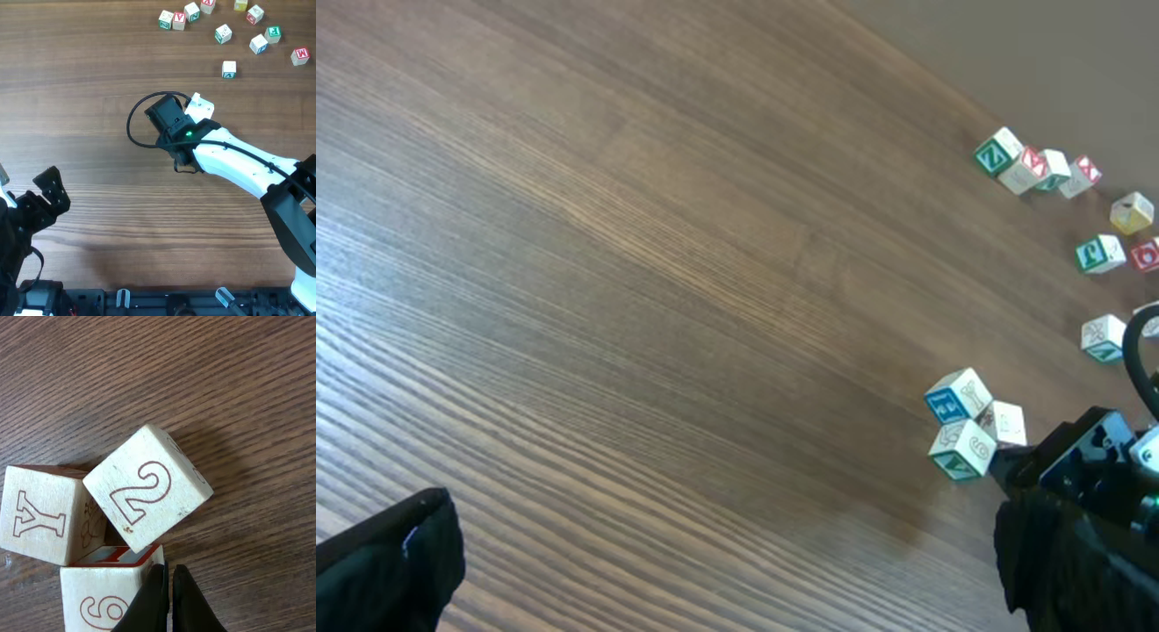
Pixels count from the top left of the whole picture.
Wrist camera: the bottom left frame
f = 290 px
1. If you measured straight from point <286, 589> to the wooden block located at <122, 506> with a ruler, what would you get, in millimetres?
72
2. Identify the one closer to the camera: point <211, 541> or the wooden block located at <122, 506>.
wooden block located at <122, 506>
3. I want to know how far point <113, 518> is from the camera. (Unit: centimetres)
9.2
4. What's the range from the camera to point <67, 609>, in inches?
3.9
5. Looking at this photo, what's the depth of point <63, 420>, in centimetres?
13.0
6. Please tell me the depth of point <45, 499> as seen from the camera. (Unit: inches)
3.9
